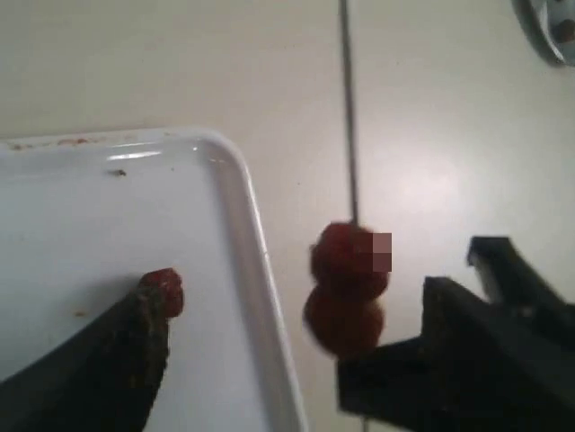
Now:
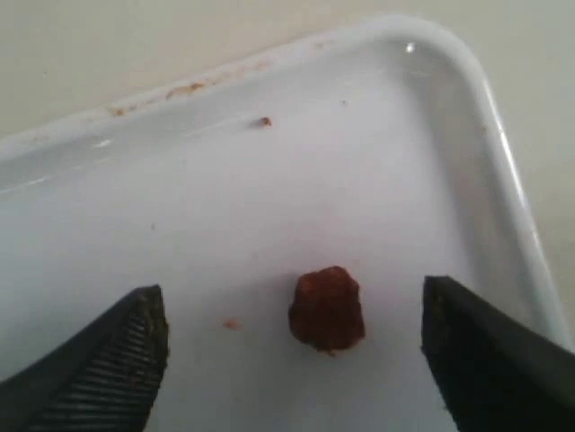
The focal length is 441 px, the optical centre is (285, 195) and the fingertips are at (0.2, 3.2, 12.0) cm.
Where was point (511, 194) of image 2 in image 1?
[257, 232]
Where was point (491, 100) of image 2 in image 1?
[250, 184]
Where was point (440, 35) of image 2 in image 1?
[229, 145]
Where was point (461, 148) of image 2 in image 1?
[234, 206]
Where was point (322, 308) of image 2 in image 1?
[164, 291]
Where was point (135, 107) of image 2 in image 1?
[31, 146]
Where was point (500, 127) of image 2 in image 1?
[253, 199]
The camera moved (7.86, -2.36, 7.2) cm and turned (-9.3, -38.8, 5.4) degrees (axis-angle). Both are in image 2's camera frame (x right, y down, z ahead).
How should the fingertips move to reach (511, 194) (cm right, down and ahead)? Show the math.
In image 1: (257, 232)
Lens distortion: small
Corrected for the turn = (257, 232) rotated by (9.3, 38.8, -5.4) degrees = (597, 144)
Disparity in x = 597 − 511 = 86 px
Pixels from centre = 597 − 285 = 312 px
Depth = (focal length × move right − pixels from centre × move ahead) ÷ disparity = (441 × 7.86 − 312 × 7.2) ÷ 86 = (3466.26 − 2246.4) ÷ 86 = 1219.86 ÷ 86 = 14.2 cm
Right of the camera = (x − centre x) × depth ÷ focal length = (511 − 285) × 14.2 ÷ 441 = 7.3 cm
Down from the camera = (y − centre y) × depth ÷ focal length = (194 − 195) × 14.2 ÷ 441 = 0.0 cm
Offset = (right, down, depth) − fingertips = (7.3, 0.0, 14.2) − (0.2, 3.2, 12.0) = (7.1, -3.2, 2.2) cm
If I closed now, would that point be between the fingertips? no
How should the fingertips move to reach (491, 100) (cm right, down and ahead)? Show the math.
In image 1: (250, 184)
Lens distortion: small
Corrected for the turn = (250, 184) rotated by (9.3, 38.8, -5.4) degrees = (583, 86)
Disparity in x = 583 − 491 = 92 px
Pixels from centre = 583 − 285 = 298 px
Depth = (focal length × move right − pixels from centre × move ahead) ÷ disparity = (441 × 7.86 − 298 × 7.2) ÷ 92 = (3466.26 − 2145.6) ÷ 92 = 1320.66 ÷ 92 = 14.4 cm
Right of the camera = (x − centre x) × depth ÷ focal length = (491 − 285) × 14.4 ÷ 441 = 6.7 cm
Down from the camera = (y − centre y) × depth ÷ focal length = (100 − 195) × 14.4 ÷ 441 = -3.1 cm
Offset = (right, down, depth) − fingertips = (6.7, -3.1, 14.4) − (0.2, 3.2, 12.0) = (6.5, -6.3, 2.4) cm
If I closed now, would that point be between the fingertips? no
